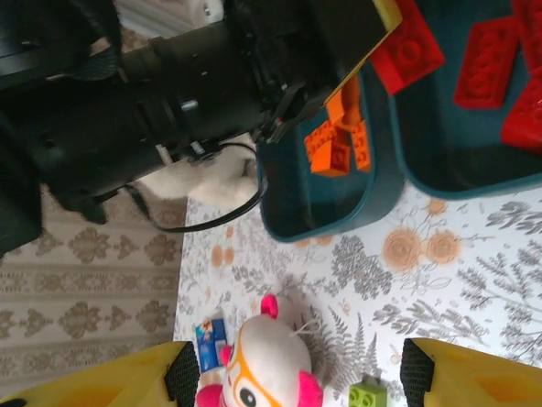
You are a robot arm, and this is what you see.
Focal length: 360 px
Q: If the lime green brick located at column 367, row 399 were nudged slightly to the right from the camera's view, would the lime green brick located at column 367, row 399 and the pink doll end up closer together or further apart?
a. further apart
b. closer together
A: a. further apart
Q: Pulling a string tight with the lime green brick located at column 367, row 399 as the anchor and the pink doll as the far end, which way does it stretch in the image, right or left?
a. right
b. left
A: b. left
